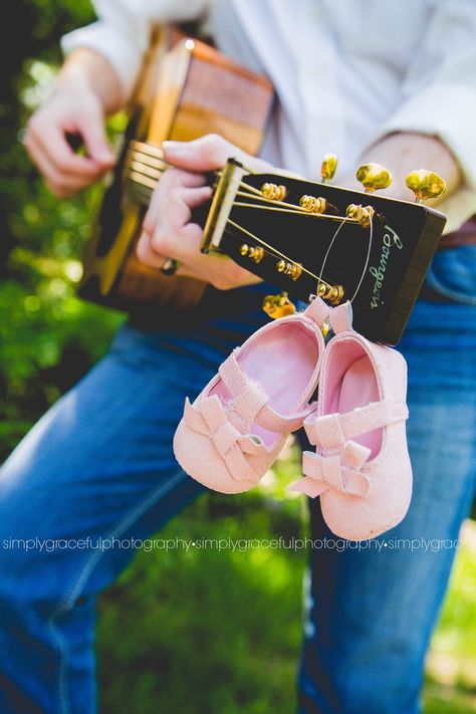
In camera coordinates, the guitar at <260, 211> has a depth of 0.773 m.
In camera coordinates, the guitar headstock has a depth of 0.715 m.
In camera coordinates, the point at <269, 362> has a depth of 0.718 m.
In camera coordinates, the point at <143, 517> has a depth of 0.989 m.
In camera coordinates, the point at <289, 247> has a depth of 0.748 m.
